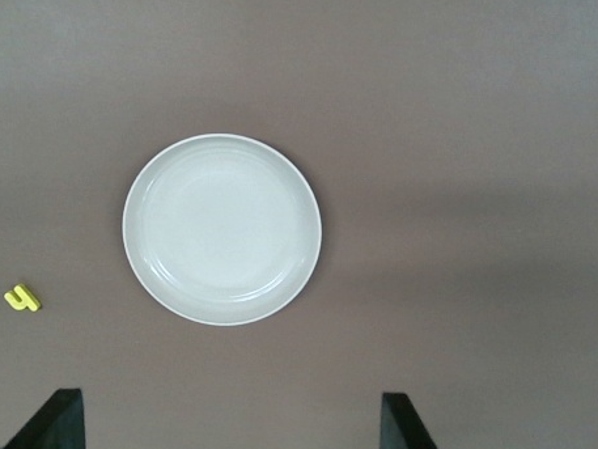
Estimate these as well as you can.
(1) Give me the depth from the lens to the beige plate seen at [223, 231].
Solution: 20.7in
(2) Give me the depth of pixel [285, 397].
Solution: 22.9in
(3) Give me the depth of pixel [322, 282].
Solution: 21.5in
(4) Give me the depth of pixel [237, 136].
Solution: 18.8in
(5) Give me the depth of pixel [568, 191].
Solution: 20.8in
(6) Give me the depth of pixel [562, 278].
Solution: 21.8in
